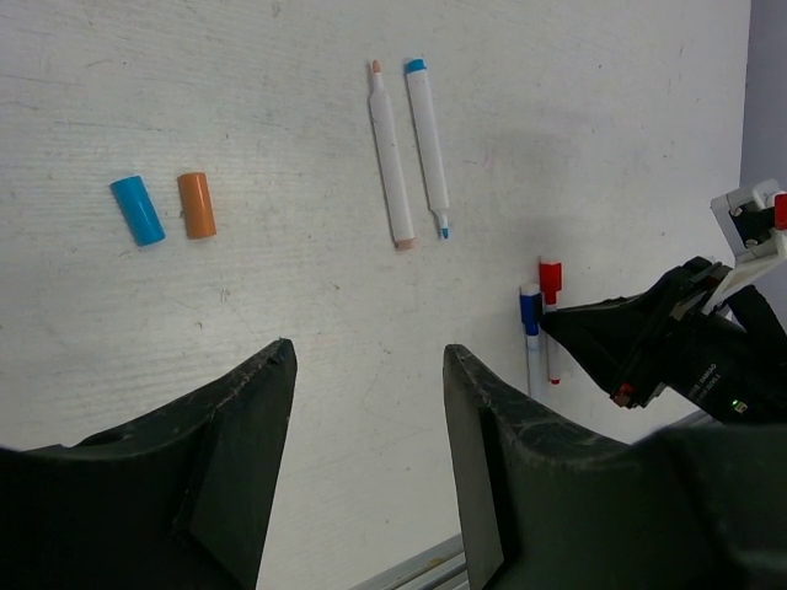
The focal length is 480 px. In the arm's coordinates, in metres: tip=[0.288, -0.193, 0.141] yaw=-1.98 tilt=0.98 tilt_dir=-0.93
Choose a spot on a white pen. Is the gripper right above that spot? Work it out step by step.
White pen: pixel (381, 110)
Going straight down, the gripper lands at: (228, 315)
Gap right in the image ≈ 0.088 m
Gap up in the image ≈ 0.118 m
Image right, in the arm's axes = (cos(yaw), sin(yaw)) = (cos(-1.98), sin(-1.98)) = (-0.398, -0.917)
Image up, in the arm's axes = (-sin(yaw), cos(yaw)) = (0.917, -0.398)
Move = gap right × image right + gap up × image up = 0.088 × (-0.398, -0.917) + 0.118 × (0.917, -0.398) = (0.073, -0.128) m
New position = tip + move = (0.288, -0.193) + (0.073, -0.128) = (0.361, -0.321) m
Length of the move = √(0.073² + (-0.128)²) = 0.147 m
Lined up (within 0.02 m)? 0.147 ≥ 0.02, so no
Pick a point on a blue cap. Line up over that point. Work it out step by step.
Blue cap: pixel (129, 191)
Going straight down, the gripper lands at: (228, 315)
Gap right in the image ≈ -0.046 m
Gap up in the image ≈ 0.059 m
Image right, in the arm's axes = (cos(yaw), sin(yaw)) = (cos(-1.98), sin(-1.98)) = (-0.398, -0.917)
Image up, in the arm's axes = (-sin(yaw), cos(yaw)) = (0.917, -0.398)
Move = gap right × image right + gap up × image up = -0.046 × (-0.398, -0.917) + 0.059 × (0.917, -0.398) = (0.072, 0.019) m
New position = tip + move = (0.288, -0.193) + (0.072, 0.019) = (0.360, -0.174) m
Length of the move = √(0.072² + 0.019²) = 0.074 m
Lined up before moving (within 0.02 m)? 0.074 ≥ 0.02, so no
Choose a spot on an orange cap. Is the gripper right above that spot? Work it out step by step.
Orange cap: pixel (194, 196)
Going straight down, the gripper lands at: (228, 315)
Gap right in the image ≈ -0.018 m
Gap up in the image ≈ 0.060 m
Image right, in the arm's axes = (cos(yaw), sin(yaw)) = (cos(-1.98), sin(-1.98)) = (-0.398, -0.917)
Image up, in the arm's axes = (-sin(yaw), cos(yaw)) = (0.917, -0.398)
Move = gap right × image right + gap up × image up = -0.018 × (-0.398, -0.917) + 0.060 × (0.917, -0.398) = (0.062, -0.007) m
New position = tip + move = (0.288, -0.193) + (0.062, -0.007) = (0.350, -0.200) m
Length of the move = √(0.062² + (-0.007)²) = 0.062 m
Lined up (within 0.02 m)? 0.062 ≥ 0.02, so no
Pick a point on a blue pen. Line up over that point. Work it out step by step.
Blue pen: pixel (529, 291)
Going straight down, the gripper lands at: (228, 315)
Gap right in the image ≈ 0.233 m
Gap up in the image ≈ 0.005 m
Image right, in the arm's axes = (cos(yaw), sin(yaw)) = (cos(-1.98), sin(-1.98)) = (-0.398, -0.917)
Image up, in the arm's axes = (-sin(yaw), cos(yaw)) = (0.917, -0.398)
Move = gap right × image right + gap up × image up = 0.233 × (-0.398, -0.917) + 0.005 × (0.917, -0.398) = (-0.088, -0.216) m
New position = tip + move = (0.288, -0.193) + (-0.088, -0.216) = (0.200, -0.409) m
Length of the move = √((-0.088)² + (-0.216)²) = 0.233 m
Lined up before moving (within 0.02 m)? 0.233 ≥ 0.02, so no
